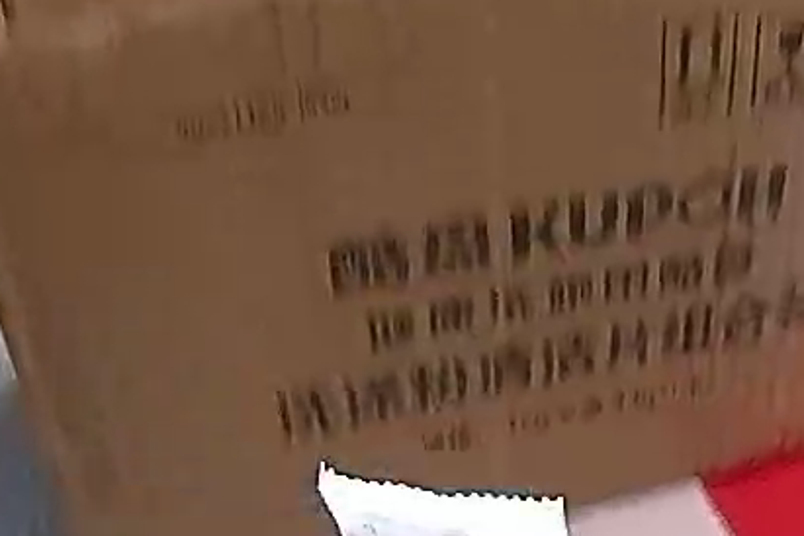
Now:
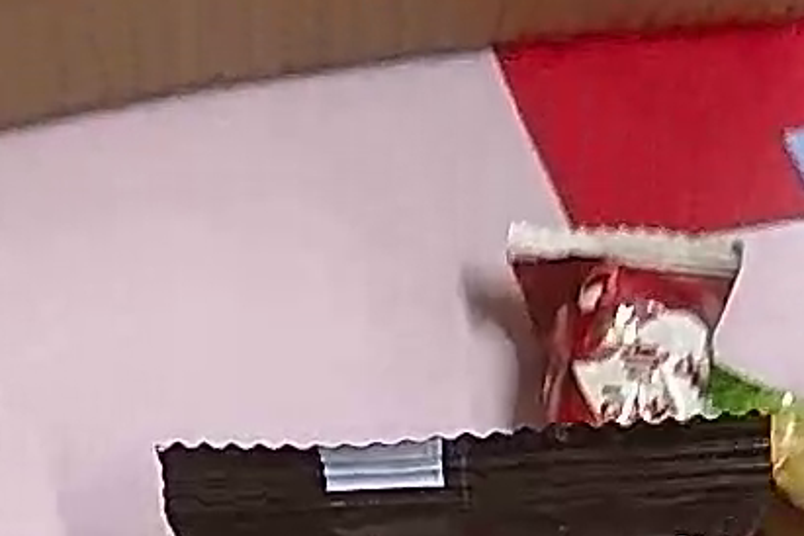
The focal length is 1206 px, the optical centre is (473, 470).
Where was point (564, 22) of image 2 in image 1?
[741, 452]
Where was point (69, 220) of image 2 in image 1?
out of view
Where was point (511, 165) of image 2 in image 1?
out of view
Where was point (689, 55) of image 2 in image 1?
out of view
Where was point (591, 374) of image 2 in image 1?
out of view
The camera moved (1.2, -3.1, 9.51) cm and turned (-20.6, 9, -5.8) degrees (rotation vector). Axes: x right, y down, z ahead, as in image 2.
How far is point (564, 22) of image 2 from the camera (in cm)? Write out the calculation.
In image 1: (741, 452)
Lens distortion: too large to triangulate
Depth ≈ 20.7 cm
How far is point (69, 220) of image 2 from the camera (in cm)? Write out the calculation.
In image 1: out of view, so can't triangulate
Depth ≈ 18.1 cm
